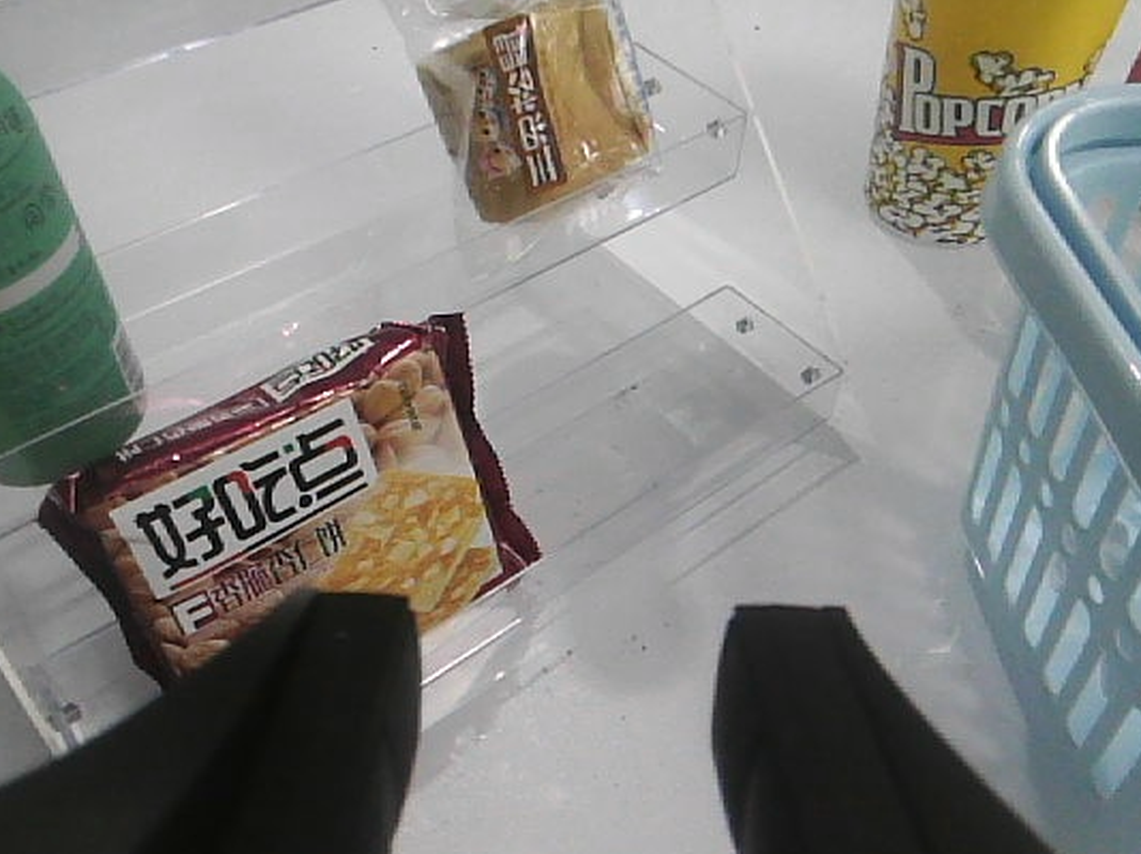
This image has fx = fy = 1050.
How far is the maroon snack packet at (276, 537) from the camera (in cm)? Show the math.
Actual span ≈ 13.5 cm
Edges: (117, 615), (483, 437)
Span in pixels = sqrt((483 - 117)^2 + (615 - 437)^2) = 407 px
Distance = focal length * actual span / span in pixels = 1050 * 13.5 / 407 = 34.8 cm
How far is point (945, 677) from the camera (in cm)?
41.3
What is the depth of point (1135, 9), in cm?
76.6
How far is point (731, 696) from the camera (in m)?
0.107
